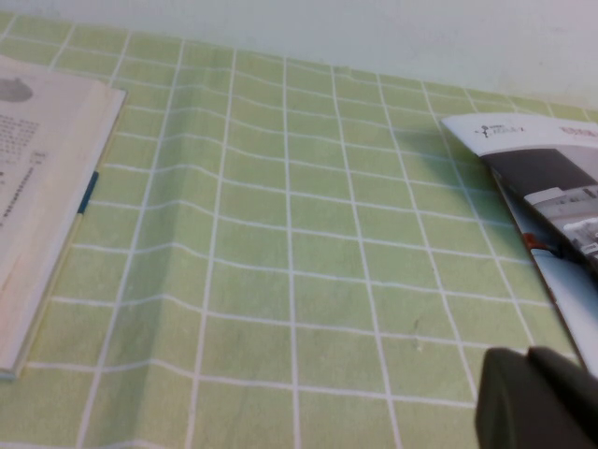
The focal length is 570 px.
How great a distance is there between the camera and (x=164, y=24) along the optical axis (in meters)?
0.545

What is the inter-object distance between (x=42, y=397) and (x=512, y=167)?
0.366 metres

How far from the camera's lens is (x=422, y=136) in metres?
0.521

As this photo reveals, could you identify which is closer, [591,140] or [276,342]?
[276,342]

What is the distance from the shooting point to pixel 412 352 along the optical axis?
0.334m

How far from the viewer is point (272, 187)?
0.418 meters

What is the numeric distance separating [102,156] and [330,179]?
0.553 feet

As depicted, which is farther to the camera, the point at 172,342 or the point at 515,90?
the point at 515,90

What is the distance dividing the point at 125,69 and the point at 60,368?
301mm

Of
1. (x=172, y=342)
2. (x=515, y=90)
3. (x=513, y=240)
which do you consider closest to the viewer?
(x=172, y=342)

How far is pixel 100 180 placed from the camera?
15.14 inches

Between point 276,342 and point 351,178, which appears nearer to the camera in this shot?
point 276,342

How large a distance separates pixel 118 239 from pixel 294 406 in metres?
0.149

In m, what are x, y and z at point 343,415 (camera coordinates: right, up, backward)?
(0.024, -0.092, -0.294)

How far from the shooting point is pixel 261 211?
1.297 feet

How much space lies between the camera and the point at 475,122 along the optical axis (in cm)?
49.5

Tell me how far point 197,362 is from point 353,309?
0.103 m

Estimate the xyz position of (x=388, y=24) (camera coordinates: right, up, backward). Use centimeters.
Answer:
(8.9, 20.8, -56.0)

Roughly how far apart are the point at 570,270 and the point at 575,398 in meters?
0.349

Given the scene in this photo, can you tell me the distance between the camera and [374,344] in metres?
0.332

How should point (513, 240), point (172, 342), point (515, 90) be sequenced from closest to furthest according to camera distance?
1. point (172, 342)
2. point (513, 240)
3. point (515, 90)

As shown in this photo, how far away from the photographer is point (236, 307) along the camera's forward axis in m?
0.329

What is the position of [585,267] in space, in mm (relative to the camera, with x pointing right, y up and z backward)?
(209, -22, -415)
